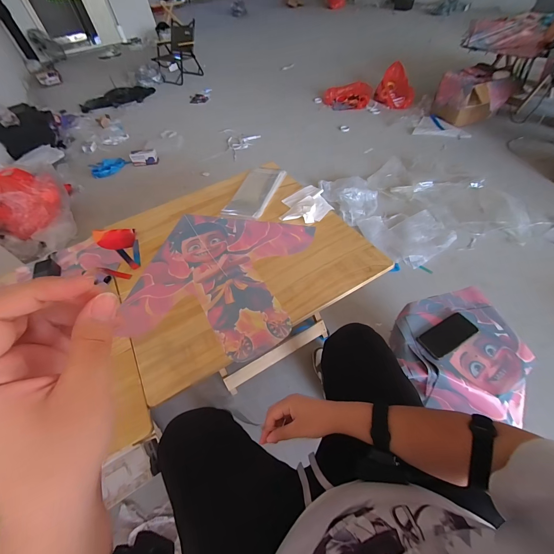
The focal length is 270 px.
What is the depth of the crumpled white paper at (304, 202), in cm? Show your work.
Edge pixels: (283, 204), (329, 204)
Actual size ≈ 17.7 cm
Size in the image = 329 - 283 = 46 px
Depth = focal length · actual size / size in the image = 270 · 17.7 / 46 = 103.9 cm
